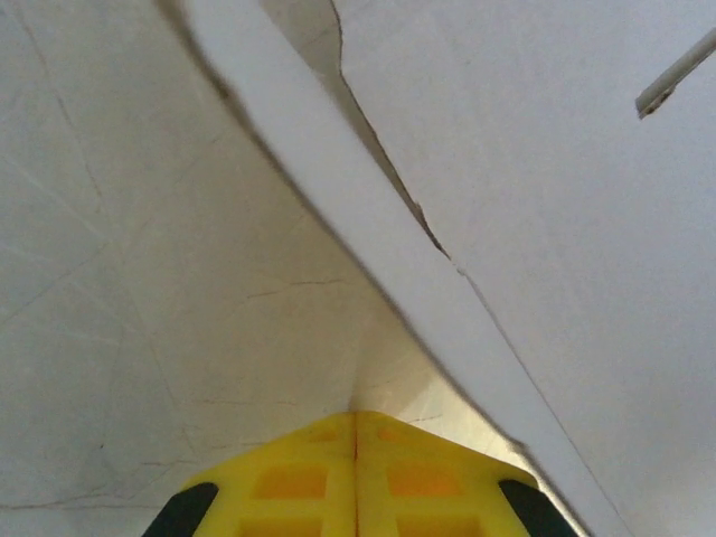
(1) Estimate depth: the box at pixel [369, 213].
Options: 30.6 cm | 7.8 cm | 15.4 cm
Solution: 7.8 cm
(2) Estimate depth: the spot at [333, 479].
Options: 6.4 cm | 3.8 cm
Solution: 6.4 cm
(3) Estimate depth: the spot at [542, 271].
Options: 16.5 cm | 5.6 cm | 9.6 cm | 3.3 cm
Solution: 9.6 cm
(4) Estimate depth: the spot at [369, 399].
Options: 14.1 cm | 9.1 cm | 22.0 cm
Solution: 9.1 cm
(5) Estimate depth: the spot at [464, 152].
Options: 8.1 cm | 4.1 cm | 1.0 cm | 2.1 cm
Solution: 8.1 cm
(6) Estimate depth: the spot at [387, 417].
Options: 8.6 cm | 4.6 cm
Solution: 8.6 cm
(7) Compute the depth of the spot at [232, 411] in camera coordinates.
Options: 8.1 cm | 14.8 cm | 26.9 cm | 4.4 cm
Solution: 8.1 cm
